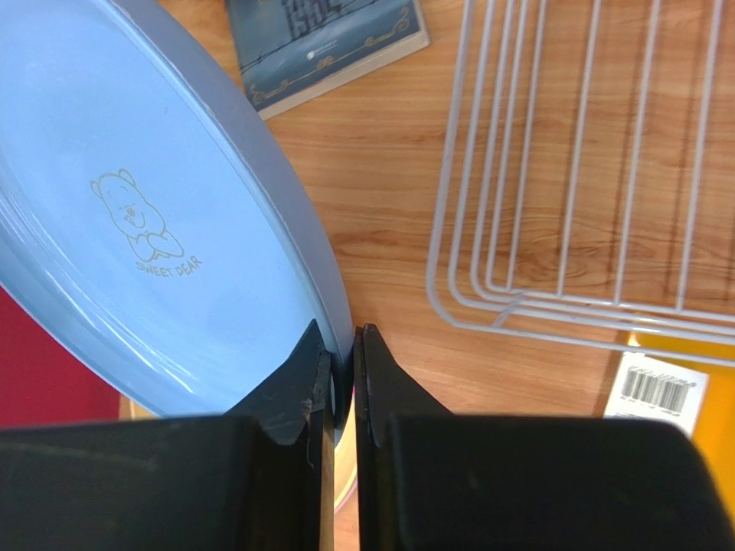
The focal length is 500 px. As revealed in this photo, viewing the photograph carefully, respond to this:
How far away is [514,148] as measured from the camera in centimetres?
32.8

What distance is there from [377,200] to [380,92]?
80 millimetres

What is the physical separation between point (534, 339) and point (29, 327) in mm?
489

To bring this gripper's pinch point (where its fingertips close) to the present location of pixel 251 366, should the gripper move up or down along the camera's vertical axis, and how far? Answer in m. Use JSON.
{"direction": "down", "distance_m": 0.020}

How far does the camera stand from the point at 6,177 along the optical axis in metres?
0.19

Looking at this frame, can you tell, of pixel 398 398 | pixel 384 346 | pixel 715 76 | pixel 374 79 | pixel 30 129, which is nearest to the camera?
pixel 398 398

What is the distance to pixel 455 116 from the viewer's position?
34.0cm

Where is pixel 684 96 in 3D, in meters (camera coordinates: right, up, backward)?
(0.186, 0.105, -0.294)

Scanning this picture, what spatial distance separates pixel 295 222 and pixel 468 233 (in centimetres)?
25.1

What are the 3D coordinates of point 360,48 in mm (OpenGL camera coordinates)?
(-5, 159, -344)

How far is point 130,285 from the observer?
208 mm

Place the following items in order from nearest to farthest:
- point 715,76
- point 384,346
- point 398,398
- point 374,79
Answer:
point 398,398, point 384,346, point 715,76, point 374,79

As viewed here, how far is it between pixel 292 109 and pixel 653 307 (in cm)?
28.7

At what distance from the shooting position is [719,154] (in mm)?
288

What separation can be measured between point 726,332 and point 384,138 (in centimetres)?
24.2

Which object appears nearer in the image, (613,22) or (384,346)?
(384,346)

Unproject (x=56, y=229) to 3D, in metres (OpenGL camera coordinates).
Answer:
(-0.130, 0.019, -0.200)

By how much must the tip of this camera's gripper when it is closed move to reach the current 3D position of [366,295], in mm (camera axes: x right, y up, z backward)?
(6, 2, -214)

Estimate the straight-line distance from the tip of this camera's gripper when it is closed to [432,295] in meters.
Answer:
0.20

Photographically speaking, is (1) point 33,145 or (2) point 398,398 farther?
(1) point 33,145

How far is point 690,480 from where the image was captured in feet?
0.11

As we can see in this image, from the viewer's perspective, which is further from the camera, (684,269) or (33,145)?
(684,269)

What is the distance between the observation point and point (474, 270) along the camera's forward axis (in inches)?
13.20

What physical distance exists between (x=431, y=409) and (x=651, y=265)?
0.887 ft

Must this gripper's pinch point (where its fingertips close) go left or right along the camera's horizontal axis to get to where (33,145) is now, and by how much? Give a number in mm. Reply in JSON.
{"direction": "left", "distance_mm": 115}

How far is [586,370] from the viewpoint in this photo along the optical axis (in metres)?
0.31

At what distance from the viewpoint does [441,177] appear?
34.2 centimetres
